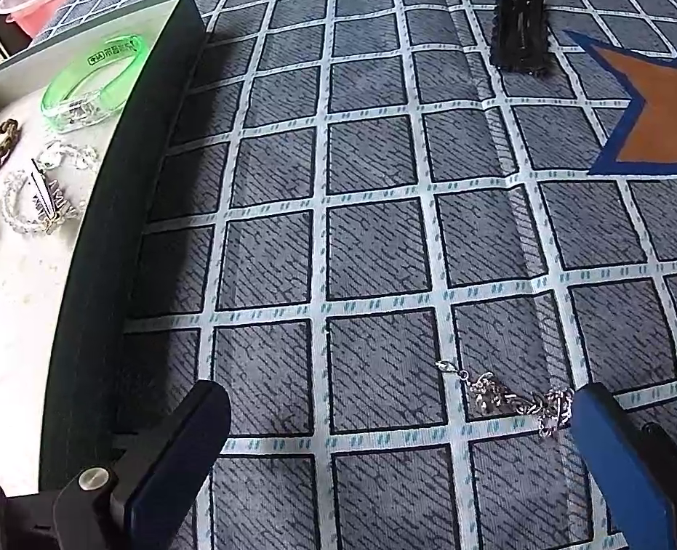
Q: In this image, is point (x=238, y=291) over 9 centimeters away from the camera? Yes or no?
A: Yes
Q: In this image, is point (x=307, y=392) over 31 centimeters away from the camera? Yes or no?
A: No
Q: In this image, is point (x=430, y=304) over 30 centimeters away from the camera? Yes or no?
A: No
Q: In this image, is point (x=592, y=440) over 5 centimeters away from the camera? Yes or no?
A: Yes
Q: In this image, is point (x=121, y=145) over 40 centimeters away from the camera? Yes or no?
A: No
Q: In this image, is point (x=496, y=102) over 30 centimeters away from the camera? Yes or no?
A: No
